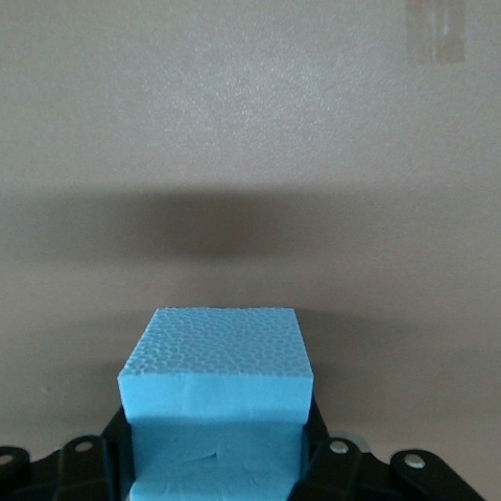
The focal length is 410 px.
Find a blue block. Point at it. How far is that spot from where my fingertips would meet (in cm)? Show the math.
Where the fingertips would meet: pixel (222, 407), depth ~ 16.4 cm
Blue block: pixel (217, 380), depth ~ 12.4 cm
Ahead = object depth - fingertip depth = 12.4 - 16.4 = -4.0 cm
Right of the fingertips ~ 0.1 cm
Down from the fingertips ~ -2.4 cm
Distance = sqrt(ahead**2 + right**2 + down**2) = sqrt((-4.0)**2 + 0.1**2 + (-2.4)**2) = 4.7 cm
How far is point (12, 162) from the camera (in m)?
0.160
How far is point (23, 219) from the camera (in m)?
0.166
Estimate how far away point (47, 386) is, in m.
0.184
